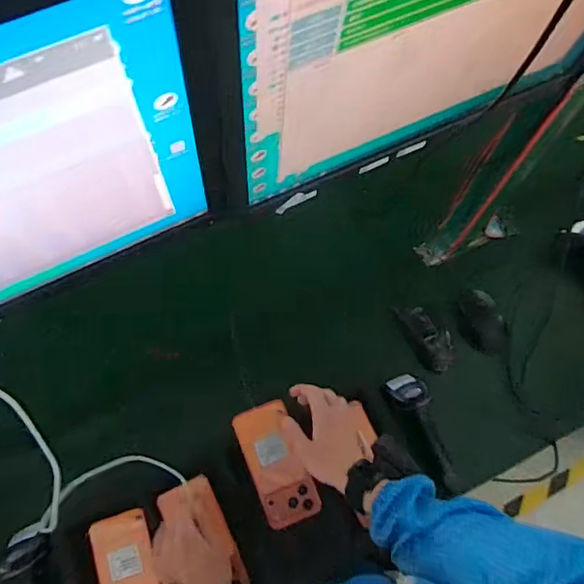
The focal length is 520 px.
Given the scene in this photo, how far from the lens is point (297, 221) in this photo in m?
0.780

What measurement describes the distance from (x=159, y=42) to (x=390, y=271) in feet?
2.155

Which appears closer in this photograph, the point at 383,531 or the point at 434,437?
the point at 383,531

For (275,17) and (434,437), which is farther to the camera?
(434,437)

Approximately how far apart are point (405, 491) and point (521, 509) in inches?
42.22

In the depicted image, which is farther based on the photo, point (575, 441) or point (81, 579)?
point (575, 441)

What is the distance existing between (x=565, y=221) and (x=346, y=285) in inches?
15.98

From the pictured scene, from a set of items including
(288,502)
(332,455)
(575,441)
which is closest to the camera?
(332,455)

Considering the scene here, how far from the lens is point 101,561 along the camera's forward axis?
693 mm

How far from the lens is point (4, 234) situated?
0.350 meters

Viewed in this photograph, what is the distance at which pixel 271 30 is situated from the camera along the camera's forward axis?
0.263m

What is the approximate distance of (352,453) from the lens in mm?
613

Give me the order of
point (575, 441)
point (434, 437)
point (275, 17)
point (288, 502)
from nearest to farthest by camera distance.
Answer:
point (275, 17)
point (288, 502)
point (434, 437)
point (575, 441)

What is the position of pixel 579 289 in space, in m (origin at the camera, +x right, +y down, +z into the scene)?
(0.491, -0.005, 0.886)

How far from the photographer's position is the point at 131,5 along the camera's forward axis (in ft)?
0.669

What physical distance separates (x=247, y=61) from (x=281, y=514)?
0.592m

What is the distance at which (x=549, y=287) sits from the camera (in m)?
0.897

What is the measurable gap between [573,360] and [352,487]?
0.534 m

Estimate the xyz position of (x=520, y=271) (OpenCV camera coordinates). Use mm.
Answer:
(397, -35, 903)

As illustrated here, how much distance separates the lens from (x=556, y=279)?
0.896m

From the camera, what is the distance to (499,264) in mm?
902

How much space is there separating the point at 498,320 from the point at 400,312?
185 mm

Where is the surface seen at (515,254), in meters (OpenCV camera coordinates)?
(0.387, -0.064, 0.899)
